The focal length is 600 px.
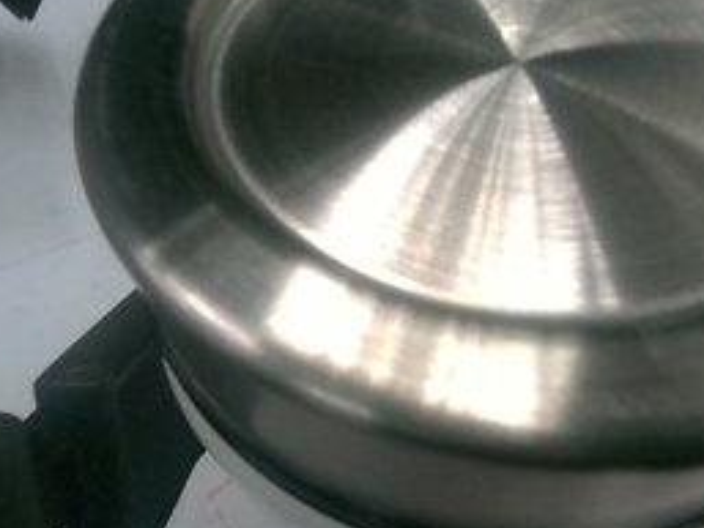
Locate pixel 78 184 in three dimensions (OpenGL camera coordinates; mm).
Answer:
(-111, 32, -252)

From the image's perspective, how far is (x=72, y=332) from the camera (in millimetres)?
210

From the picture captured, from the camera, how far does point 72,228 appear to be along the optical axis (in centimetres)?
23.9

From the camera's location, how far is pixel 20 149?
0.880 ft

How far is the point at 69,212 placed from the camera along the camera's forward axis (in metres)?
0.244

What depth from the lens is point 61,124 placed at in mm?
276

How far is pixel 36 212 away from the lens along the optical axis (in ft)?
0.806

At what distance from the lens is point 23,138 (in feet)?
0.896

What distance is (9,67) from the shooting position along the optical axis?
0.305 metres

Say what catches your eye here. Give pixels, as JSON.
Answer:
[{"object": "brushed steel lid", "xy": [524, 135]}]
